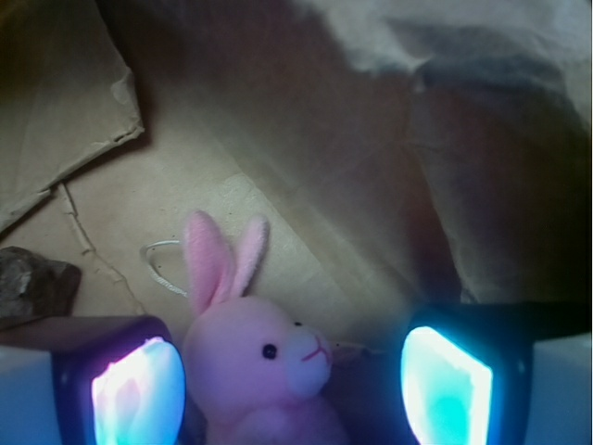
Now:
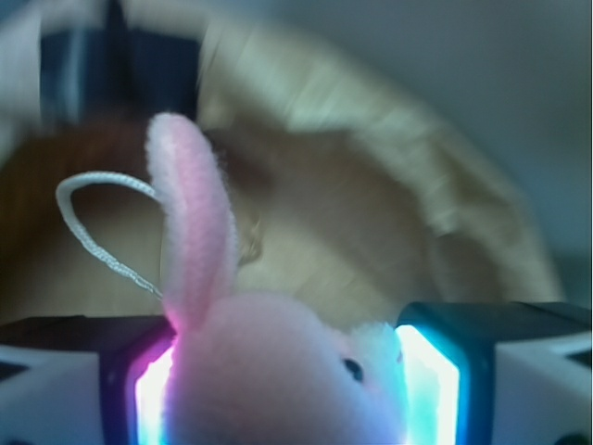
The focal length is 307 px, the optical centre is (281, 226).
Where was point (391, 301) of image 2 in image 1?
[343, 233]
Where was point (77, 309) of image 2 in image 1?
out of view
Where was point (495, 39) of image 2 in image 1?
out of view
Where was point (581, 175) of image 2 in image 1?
out of view
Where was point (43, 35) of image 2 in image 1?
out of view
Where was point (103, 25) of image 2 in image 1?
out of view
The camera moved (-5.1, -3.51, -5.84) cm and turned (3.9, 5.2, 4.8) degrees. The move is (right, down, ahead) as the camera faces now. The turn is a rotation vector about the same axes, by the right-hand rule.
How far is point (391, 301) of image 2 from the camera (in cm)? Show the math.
Match in image 1: (343, 233)
Lens distortion: small
Without the rotation = (343, 233) rotated by (-3.9, -5.2, -4.8) degrees = (316, 250)
Parallax in x = 316 - 391 = -75 px
Pixels from centre = 316 - 281 = 35 px
Depth = (focal length * move right - pixels from centre * move ahead) / parallax = (307 * (-5.1) - 35 * (-5.84)) / (-75) = (-1565.7 - (-204.4)) / (-75) = -1361.3 / (-75) = 18.2 cm
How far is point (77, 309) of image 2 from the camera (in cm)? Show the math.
Match in image 1: out of view, so can't triangulate
Depth by eye ≈ 15.6 cm
